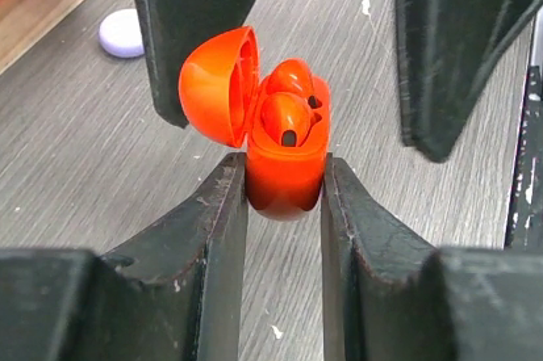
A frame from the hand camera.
**Question:** The small orange earbud near (284,112) less wide than 0.03 meters? Answer in JSON.
**Answer:** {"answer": true}

